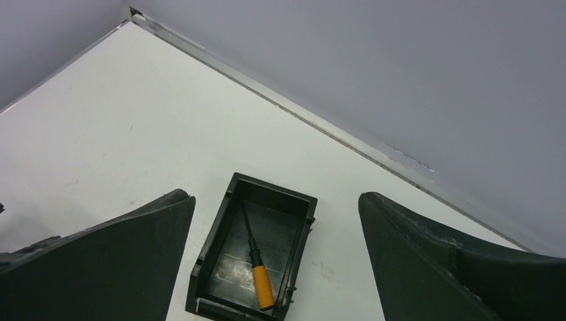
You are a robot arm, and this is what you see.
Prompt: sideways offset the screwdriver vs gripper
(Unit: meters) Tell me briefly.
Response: Something like 0.021 meters left.

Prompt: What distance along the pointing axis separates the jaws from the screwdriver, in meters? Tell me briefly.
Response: Around 0.040 meters forward.

